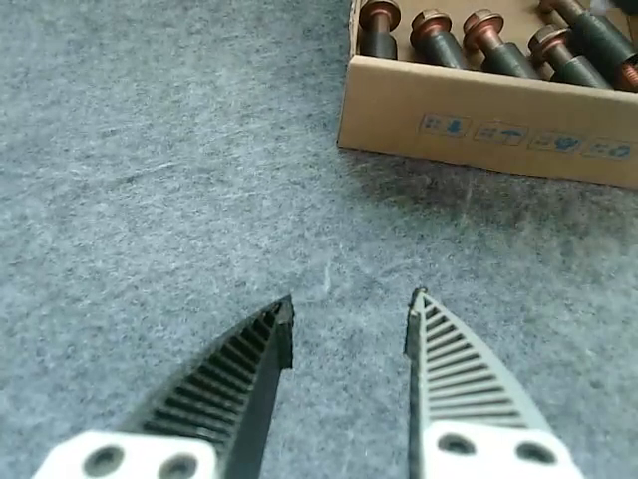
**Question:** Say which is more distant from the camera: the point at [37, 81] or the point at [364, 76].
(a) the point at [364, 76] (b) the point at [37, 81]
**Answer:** b

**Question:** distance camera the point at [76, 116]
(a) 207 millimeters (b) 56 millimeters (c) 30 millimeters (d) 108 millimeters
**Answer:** a

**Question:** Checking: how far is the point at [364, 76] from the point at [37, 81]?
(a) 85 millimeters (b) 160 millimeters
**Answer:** b

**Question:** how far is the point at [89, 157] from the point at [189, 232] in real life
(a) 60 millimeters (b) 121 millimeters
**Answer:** a

